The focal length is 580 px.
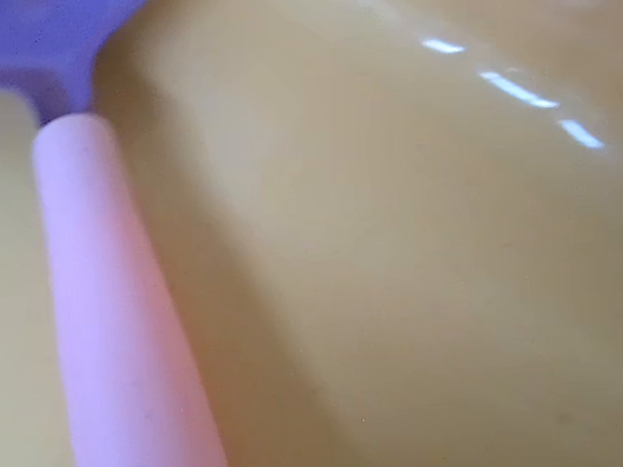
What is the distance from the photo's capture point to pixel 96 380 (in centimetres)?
8.9

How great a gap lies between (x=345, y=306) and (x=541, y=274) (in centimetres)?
3.6

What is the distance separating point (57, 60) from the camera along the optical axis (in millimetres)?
128

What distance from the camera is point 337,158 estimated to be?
0.13m

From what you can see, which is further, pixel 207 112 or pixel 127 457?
pixel 207 112

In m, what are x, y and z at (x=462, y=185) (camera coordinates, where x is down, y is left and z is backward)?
(-0.009, -0.029, -0.128)

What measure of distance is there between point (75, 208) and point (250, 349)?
43 mm

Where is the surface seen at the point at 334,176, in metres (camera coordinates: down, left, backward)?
(-0.011, -0.004, -0.128)

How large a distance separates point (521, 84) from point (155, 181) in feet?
0.26

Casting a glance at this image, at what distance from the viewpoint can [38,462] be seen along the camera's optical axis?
0.338 feet

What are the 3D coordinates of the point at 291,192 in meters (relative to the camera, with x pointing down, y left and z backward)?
(-0.008, 0.005, -0.127)

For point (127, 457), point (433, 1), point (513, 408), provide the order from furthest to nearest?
point (433, 1), point (513, 408), point (127, 457)

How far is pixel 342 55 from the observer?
13.7 cm

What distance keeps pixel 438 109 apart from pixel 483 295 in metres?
0.04

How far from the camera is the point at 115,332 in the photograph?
0.306ft

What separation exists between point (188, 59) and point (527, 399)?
0.10 metres

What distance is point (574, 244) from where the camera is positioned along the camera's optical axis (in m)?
0.12

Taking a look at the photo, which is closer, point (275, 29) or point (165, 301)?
point (165, 301)

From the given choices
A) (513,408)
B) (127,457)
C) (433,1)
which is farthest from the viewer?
(433,1)

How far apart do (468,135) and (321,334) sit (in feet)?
0.16

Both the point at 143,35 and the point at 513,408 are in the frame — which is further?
the point at 143,35

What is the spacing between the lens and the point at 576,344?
0.394 feet

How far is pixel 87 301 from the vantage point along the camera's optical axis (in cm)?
9.6
